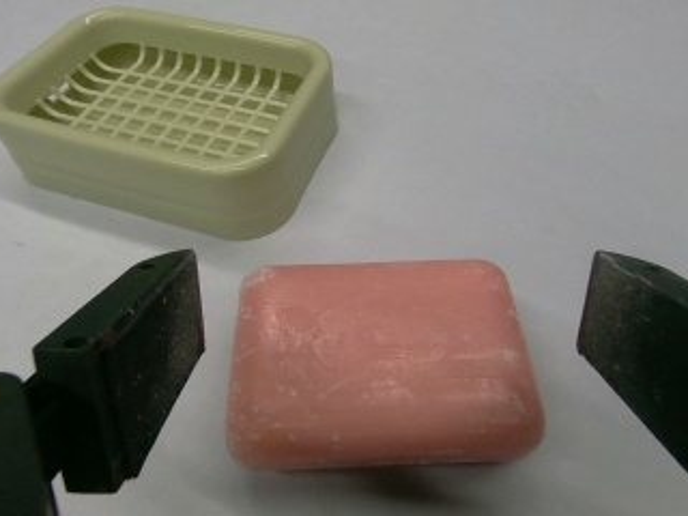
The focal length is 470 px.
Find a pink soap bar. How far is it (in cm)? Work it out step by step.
Position in the image: (381, 370)
Edges: (232, 369), (527, 359)
Apparent span = √((527 - 232)² + (369 - 359)²) = 295 px
Real span ≈ 7.3 cm
Depth = focal length · real span / apparent span = 470 · 7.3 / 295 = 11.6 cm
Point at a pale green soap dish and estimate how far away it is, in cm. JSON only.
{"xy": [160, 115], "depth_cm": 19.2}
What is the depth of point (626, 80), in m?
0.230
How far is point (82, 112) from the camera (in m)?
0.195
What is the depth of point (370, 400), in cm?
10.9
